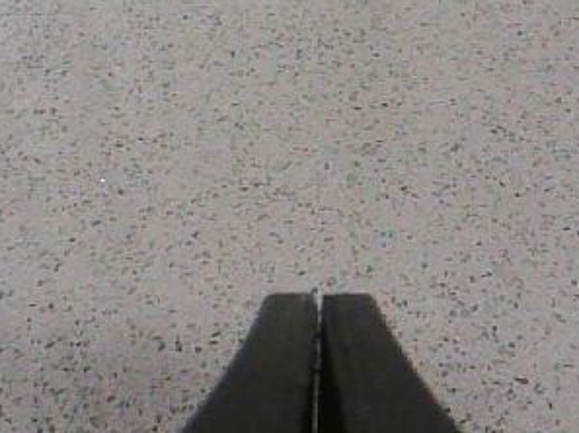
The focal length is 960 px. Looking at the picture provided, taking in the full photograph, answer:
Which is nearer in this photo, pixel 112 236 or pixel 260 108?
pixel 112 236

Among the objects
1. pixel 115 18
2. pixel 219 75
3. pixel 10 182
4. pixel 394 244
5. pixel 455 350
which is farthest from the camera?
pixel 115 18

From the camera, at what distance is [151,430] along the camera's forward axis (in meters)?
0.294

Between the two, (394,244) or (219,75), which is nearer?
(394,244)

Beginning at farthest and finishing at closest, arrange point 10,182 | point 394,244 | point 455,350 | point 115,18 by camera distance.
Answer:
point 115,18, point 10,182, point 394,244, point 455,350

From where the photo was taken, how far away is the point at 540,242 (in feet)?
1.082

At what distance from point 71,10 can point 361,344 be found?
359 mm

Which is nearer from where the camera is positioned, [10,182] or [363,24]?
[10,182]

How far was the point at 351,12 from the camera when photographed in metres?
0.417

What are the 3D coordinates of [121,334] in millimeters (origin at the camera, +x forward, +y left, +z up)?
(315, 54, -37)

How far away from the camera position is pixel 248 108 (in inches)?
14.98

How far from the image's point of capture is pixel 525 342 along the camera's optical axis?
0.306m

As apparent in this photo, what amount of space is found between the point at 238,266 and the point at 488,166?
10.1 cm

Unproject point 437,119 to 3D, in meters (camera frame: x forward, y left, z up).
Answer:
(0.371, -0.058, 0.038)

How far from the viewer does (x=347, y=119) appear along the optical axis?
37.4 cm

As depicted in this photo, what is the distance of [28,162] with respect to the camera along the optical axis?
36.6 centimetres

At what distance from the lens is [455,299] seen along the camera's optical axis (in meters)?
0.317

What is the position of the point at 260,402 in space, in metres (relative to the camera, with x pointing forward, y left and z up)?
(0.088, 0.003, -0.017)

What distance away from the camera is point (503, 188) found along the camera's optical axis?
0.347 meters

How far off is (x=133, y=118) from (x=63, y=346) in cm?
10.4

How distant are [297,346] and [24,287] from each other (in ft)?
0.813

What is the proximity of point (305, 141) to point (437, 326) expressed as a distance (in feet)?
0.310

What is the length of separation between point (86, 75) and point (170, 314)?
0.422 feet
